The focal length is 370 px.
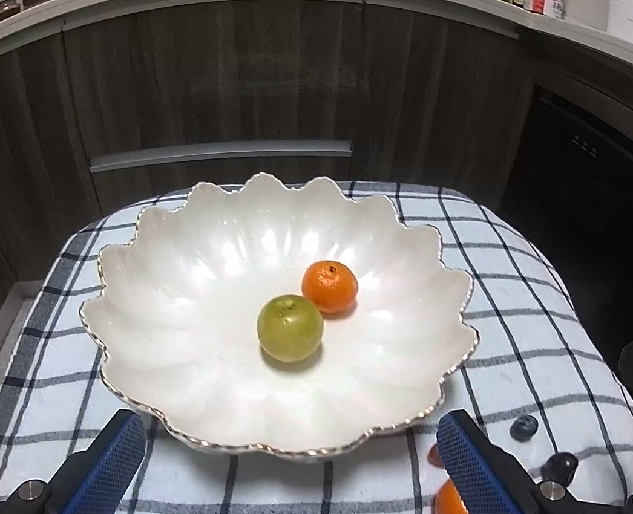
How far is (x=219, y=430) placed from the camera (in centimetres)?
20.3

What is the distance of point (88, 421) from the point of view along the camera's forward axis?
21.1cm

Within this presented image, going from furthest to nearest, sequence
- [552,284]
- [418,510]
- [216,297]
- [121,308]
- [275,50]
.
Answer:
[275,50] → [552,284] → [216,297] → [121,308] → [418,510]

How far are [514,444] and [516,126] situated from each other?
76.5cm

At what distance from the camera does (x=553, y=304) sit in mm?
338

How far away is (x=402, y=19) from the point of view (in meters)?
0.610

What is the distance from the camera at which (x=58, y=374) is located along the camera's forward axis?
23.6cm

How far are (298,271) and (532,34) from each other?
2.535 feet

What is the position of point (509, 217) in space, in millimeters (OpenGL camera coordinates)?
(477, 111, -834)

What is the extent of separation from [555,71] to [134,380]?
862mm

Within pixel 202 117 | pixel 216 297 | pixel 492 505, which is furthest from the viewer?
pixel 202 117

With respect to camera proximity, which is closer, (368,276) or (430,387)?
(430,387)

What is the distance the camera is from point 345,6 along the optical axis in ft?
1.934

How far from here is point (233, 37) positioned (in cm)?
60.3

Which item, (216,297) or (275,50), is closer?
(216,297)

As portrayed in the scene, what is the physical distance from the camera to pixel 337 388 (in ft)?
0.822

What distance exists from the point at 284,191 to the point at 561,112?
0.624 m

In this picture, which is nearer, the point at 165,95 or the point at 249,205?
the point at 249,205

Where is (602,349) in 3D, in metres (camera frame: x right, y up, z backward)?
(0.535, -0.146, -0.523)

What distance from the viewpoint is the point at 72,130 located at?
2.115ft

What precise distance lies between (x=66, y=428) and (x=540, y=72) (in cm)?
95.9

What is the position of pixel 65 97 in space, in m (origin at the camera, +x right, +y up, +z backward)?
(-0.506, 0.357, -0.595)

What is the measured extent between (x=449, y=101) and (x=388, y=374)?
26.84 inches
